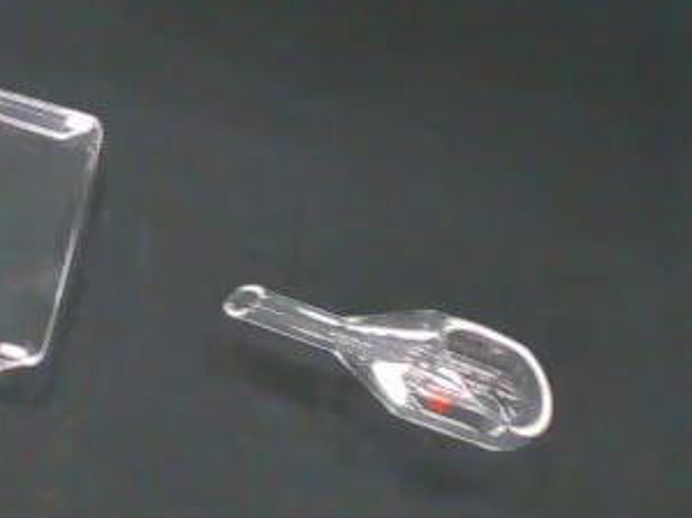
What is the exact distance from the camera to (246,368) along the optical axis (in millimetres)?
435

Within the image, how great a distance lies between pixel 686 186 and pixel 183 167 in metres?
0.205

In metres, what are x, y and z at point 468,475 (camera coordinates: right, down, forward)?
(0.038, 0.068, 0.443)

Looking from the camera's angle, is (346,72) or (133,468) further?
(346,72)

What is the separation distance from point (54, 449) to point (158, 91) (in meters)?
0.142

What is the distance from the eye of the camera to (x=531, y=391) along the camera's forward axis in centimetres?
45.1

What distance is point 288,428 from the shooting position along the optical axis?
1.405 ft

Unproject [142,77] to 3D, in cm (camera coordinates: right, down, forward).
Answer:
(-7.0, -6.2, 48.3)

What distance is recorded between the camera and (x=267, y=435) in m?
0.425

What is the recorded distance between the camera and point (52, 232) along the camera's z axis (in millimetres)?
435

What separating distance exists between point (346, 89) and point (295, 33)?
0.095ft

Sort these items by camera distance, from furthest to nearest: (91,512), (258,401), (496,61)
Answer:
(496,61), (258,401), (91,512)

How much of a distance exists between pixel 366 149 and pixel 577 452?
0.425 feet

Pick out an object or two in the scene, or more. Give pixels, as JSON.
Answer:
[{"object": "small clear glass spoon", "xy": [408, 368]}]

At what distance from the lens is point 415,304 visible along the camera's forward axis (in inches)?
18.62

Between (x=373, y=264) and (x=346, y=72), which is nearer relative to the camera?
(x=373, y=264)

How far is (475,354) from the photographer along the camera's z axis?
448mm

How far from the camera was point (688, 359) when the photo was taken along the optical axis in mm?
504
